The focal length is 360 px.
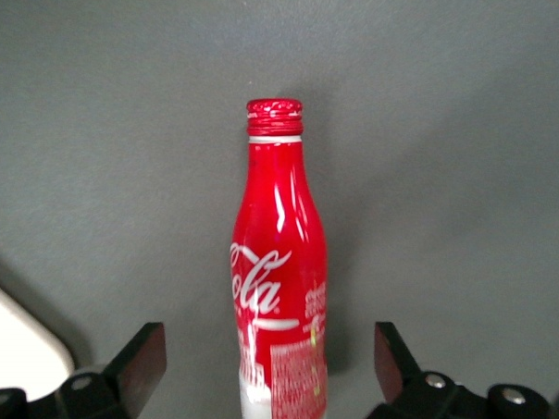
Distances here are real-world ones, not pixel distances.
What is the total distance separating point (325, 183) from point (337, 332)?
97mm

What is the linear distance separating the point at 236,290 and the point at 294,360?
0.042 metres

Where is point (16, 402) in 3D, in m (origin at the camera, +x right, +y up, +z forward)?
(-0.067, -0.049, 0.092)

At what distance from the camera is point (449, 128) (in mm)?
203

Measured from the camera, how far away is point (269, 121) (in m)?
0.161

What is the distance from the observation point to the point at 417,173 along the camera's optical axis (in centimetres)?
20.8

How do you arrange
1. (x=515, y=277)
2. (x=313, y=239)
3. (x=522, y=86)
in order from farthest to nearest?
(x=515, y=277) > (x=522, y=86) > (x=313, y=239)

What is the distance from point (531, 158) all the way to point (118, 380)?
9.34 inches

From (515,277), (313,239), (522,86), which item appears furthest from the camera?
(515,277)

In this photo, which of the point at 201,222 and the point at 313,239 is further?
the point at 201,222

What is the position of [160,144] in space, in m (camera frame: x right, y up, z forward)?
(-0.067, 0.036, 0.202)

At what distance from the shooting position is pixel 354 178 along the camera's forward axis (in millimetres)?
208

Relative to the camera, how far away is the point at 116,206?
20.8 cm

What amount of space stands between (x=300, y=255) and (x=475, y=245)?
127 mm

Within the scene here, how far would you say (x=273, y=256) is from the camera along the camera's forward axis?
0.160 metres

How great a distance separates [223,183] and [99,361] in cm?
14.1

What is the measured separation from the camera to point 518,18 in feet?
0.626

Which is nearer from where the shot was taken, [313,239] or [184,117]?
[313,239]

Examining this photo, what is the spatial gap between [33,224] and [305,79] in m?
0.178

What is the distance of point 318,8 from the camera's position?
188 millimetres

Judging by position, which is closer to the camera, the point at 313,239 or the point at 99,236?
the point at 313,239

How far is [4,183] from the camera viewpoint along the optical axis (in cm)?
20.4

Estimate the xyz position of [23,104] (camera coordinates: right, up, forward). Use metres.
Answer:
(-0.139, 0.058, 0.195)
